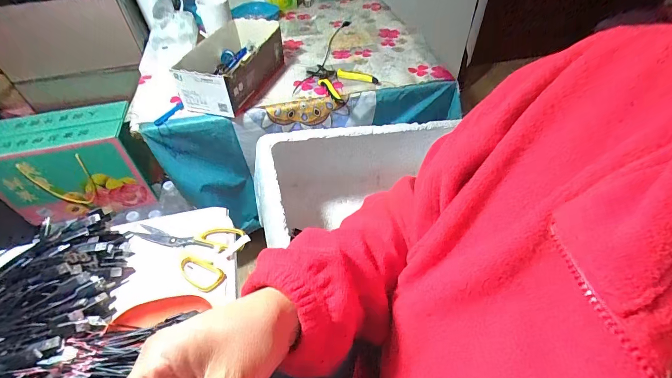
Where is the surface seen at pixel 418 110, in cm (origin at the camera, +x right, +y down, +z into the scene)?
(20.2, -19.0, 81.4)

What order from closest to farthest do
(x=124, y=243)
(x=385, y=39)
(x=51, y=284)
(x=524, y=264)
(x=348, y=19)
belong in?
(x=524, y=264), (x=51, y=284), (x=124, y=243), (x=385, y=39), (x=348, y=19)

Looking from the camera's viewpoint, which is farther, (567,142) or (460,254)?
(460,254)

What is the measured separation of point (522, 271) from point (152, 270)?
47.7cm

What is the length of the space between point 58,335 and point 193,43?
670mm

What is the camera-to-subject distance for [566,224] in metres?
0.18

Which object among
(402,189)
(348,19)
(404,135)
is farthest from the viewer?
(348,19)

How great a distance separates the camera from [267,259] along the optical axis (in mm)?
267

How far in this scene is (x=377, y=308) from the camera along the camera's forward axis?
0.30m

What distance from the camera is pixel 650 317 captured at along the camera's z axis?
14.4 cm

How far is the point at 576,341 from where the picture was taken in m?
0.18

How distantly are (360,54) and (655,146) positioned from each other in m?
0.75

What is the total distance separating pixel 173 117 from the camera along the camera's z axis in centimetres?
70.2

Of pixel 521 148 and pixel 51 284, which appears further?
pixel 51 284

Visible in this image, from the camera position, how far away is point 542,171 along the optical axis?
0.21 m

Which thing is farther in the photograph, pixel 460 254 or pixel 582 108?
pixel 460 254

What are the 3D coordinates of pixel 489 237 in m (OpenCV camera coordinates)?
(0.105, 0.033, 0.230)

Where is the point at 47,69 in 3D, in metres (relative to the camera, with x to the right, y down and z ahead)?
(-0.708, -0.294, 0.819)

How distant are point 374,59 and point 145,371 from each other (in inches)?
31.67

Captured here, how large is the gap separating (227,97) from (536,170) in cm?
57.9

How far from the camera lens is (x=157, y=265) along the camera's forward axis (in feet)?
1.60

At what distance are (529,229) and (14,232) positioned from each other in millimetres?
1137

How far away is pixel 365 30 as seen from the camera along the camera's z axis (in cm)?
95.5
